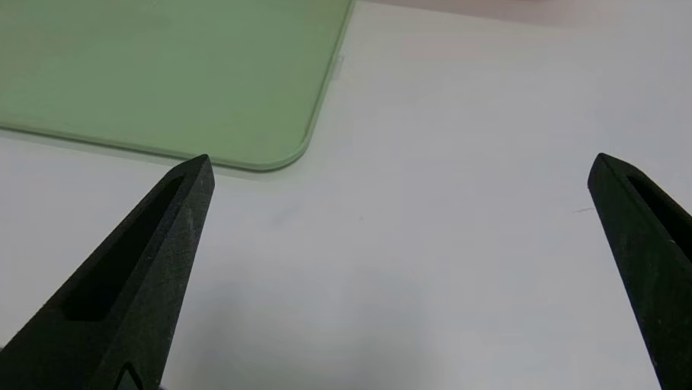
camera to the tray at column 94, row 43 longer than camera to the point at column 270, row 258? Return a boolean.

True

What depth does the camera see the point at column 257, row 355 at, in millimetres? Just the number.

279

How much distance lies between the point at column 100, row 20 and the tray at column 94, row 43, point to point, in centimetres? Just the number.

3.2

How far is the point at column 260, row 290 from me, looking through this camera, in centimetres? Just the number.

30.1

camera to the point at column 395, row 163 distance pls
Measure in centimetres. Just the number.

35.7

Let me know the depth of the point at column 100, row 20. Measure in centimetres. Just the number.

44.5

